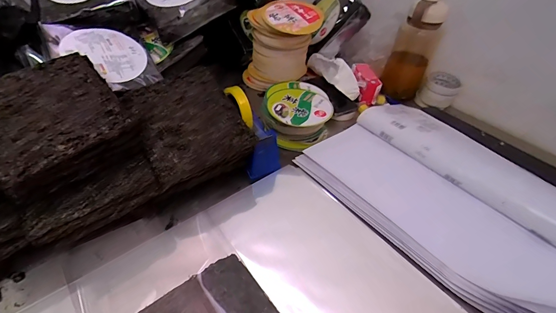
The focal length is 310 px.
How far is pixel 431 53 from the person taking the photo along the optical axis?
0.886 m

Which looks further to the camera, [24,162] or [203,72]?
[203,72]

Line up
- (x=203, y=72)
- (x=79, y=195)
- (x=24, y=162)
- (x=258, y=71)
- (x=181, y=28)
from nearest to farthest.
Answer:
(x=24, y=162)
(x=79, y=195)
(x=203, y=72)
(x=181, y=28)
(x=258, y=71)

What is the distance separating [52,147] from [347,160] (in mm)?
604

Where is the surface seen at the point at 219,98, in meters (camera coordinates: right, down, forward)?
(-0.112, -0.109, 0.571)

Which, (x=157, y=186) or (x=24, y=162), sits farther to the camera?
(x=157, y=186)

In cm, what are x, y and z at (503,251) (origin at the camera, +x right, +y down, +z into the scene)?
(42.6, 18.1, 60.5)

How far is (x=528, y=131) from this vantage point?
2.597 ft

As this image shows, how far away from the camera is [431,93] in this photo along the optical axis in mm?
846

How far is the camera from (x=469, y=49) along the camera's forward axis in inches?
28.87

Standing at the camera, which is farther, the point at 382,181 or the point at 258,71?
the point at 258,71

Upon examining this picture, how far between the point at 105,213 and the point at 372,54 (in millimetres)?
755

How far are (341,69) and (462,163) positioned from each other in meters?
0.423

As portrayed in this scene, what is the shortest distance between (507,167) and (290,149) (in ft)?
1.477

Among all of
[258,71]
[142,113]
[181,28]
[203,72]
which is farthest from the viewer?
[258,71]

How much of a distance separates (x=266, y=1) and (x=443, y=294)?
2.430 feet

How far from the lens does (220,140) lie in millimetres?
527

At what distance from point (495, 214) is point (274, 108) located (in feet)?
1.559

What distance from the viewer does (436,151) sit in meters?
0.673

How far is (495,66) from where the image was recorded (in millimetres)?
693

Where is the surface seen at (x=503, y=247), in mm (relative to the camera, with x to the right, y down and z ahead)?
(426, 175, 605)

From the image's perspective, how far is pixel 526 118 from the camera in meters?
0.756

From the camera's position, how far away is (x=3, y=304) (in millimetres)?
406
